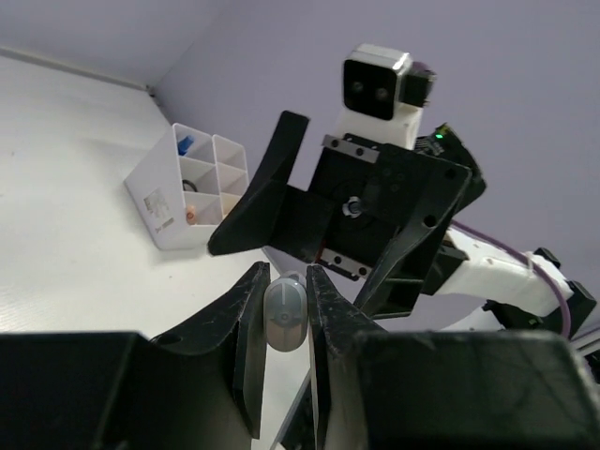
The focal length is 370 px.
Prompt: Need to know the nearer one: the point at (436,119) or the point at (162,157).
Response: point at (162,157)

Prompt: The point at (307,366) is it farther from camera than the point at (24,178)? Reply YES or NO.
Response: NO

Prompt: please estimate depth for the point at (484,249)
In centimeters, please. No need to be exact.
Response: 41

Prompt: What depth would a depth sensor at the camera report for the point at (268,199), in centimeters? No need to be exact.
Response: 25

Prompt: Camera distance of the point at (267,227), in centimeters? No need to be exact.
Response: 27

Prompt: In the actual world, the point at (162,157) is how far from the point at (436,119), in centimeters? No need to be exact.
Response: 53

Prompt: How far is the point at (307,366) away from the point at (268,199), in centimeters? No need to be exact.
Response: 21

